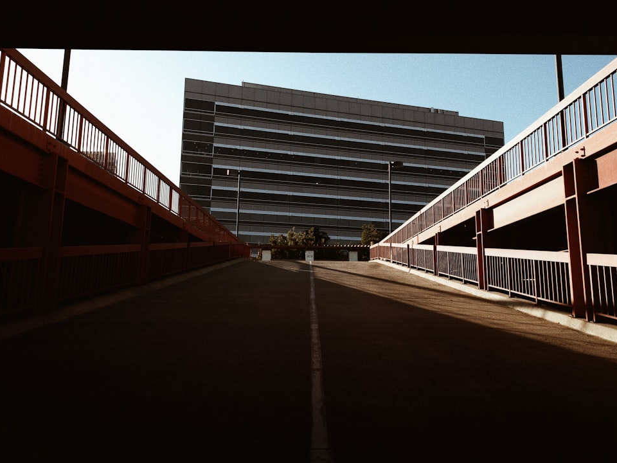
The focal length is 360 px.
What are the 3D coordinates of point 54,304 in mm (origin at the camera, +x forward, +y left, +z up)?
(7090, 4922, -1413)

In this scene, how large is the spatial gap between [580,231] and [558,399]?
4659 mm

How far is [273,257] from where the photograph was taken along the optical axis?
49.7m

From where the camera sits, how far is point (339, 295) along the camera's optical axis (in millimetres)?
10942

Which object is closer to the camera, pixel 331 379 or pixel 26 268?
pixel 331 379

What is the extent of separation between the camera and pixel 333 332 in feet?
21.3

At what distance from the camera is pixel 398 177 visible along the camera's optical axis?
257 ft

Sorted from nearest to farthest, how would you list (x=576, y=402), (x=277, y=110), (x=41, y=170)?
1. (x=576, y=402)
2. (x=41, y=170)
3. (x=277, y=110)

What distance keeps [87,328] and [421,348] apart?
580cm

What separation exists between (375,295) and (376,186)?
69.1 metres

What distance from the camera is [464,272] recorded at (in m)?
12.7

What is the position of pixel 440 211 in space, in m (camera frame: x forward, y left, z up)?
(16.18, -5.92, 0.91)

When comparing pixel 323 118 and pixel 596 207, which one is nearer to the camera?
pixel 596 207

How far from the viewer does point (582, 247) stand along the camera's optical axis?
7.00 m

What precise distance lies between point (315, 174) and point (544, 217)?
213 feet

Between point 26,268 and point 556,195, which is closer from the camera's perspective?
point 26,268

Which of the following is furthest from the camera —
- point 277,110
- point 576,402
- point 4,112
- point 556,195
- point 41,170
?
point 277,110

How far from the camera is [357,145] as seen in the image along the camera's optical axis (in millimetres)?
78932

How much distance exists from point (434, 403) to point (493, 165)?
9.95 metres

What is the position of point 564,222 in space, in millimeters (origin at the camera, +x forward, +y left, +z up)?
(11631, -8287, 281)

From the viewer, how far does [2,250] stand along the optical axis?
18.9ft

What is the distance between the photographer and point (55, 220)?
281 inches

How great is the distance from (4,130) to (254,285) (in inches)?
336
